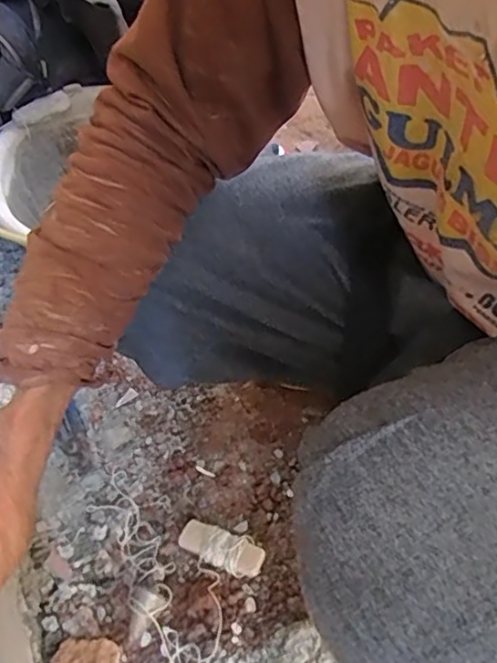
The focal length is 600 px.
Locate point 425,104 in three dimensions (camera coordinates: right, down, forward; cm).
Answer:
(8.6, -11.1, 28.9)

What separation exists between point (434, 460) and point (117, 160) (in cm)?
24.3

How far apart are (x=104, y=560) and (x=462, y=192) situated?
508mm

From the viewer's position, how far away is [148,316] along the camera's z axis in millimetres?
427

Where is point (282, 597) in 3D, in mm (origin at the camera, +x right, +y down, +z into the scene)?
(31, 252, 599)

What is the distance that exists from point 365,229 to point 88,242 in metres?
0.23

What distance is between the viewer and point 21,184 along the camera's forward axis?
2.491 feet

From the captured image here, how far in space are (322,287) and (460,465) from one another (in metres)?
0.27

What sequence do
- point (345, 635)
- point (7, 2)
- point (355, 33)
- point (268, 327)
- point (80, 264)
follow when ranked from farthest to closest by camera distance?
point (7, 2) → point (268, 327) → point (80, 264) → point (355, 33) → point (345, 635)

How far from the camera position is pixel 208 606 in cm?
58.8

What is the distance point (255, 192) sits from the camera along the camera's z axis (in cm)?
44.6

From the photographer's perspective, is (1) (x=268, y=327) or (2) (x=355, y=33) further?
(1) (x=268, y=327)

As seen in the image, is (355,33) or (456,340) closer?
(355,33)

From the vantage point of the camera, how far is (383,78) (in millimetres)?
287

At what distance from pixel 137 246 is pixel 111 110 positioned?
8.4cm

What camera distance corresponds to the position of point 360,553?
0.20 metres

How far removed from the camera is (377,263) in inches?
18.50

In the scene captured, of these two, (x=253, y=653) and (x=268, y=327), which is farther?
(x=253, y=653)

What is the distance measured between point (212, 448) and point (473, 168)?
1.676ft

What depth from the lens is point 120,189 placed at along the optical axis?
336mm

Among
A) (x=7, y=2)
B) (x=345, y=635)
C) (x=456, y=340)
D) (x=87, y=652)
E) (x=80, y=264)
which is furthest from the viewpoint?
(x=7, y=2)

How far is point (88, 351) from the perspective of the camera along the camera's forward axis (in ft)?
1.08

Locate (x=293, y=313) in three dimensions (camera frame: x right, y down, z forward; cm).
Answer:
(3.2, -1.4, 44.6)
